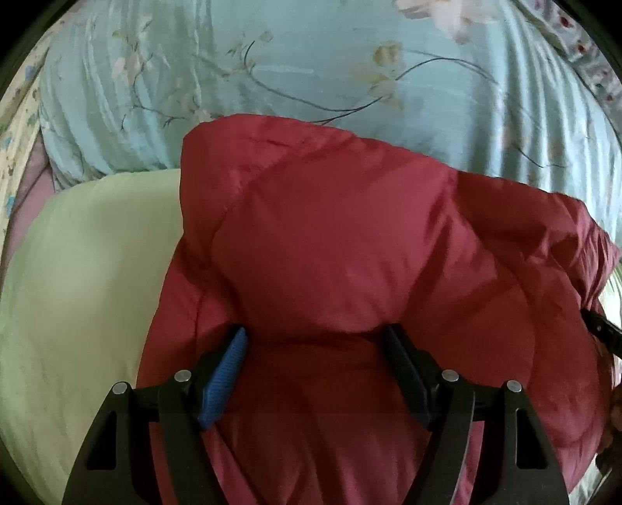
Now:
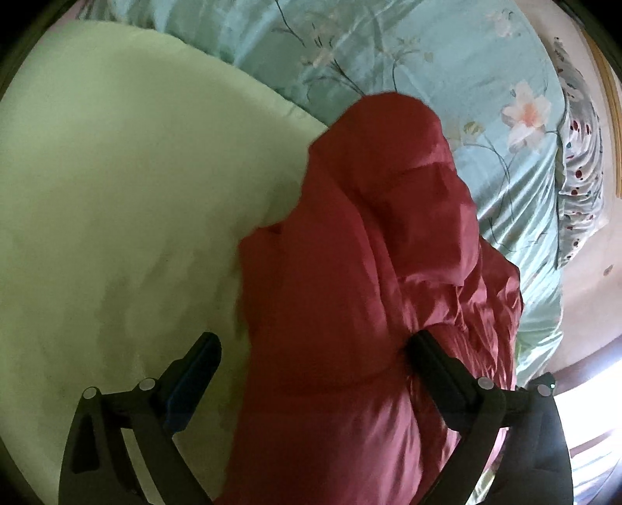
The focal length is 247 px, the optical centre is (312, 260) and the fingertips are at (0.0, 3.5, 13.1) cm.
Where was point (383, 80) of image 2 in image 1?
[255, 93]
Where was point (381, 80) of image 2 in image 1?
[254, 95]
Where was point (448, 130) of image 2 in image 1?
[361, 81]
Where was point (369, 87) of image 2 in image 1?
[254, 108]
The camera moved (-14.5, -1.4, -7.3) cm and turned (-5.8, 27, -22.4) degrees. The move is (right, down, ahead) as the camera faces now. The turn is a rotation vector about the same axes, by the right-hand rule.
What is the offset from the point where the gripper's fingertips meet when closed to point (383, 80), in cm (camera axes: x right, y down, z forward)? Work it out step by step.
In image 1: (255, 93)
Lens distortion: too large to triangulate
Estimated depth ≈ 21.6 cm
Right of the camera ≈ 8.0 cm
Down from the camera ≈ -20.4 cm
From the fingertips = (right, down, depth) − fingertips = (8.0, -20.4, 21.6) − (0.0, 3.5, 13.1) = (8.0, -23.9, 8.5) cm
If I closed now, would that point be between the fingertips? no
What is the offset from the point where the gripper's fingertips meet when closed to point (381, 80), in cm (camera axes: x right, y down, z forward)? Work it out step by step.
In image 1: (254, 95)
Lens distortion: too large to triangulate
Estimated depth ≈ 21.7 cm
Right of the camera ≈ 7.8 cm
Down from the camera ≈ -20.4 cm
From the fingertips = (right, down, depth) − fingertips = (7.8, -20.4, 21.7) − (0.0, 3.5, 13.1) = (7.8, -23.9, 8.6) cm
If I closed now, would that point be between the fingertips? no
